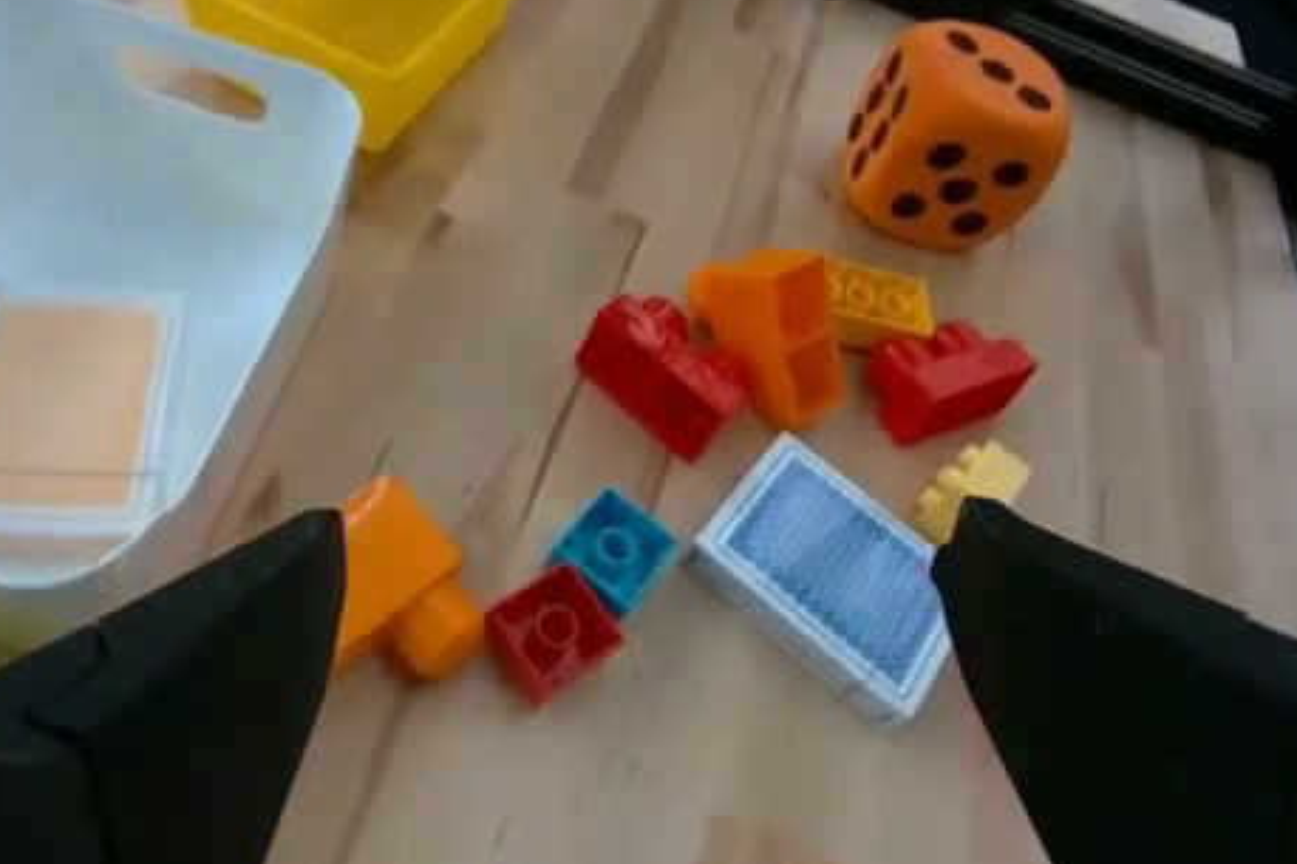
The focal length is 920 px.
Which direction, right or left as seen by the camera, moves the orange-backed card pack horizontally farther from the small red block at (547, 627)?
Left
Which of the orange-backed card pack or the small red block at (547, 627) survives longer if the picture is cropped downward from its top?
The small red block
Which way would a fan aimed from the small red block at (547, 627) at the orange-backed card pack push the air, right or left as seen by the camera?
Left
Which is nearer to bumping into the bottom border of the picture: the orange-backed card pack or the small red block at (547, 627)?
The small red block
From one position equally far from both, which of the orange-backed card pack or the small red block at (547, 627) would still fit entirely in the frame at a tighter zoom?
The small red block
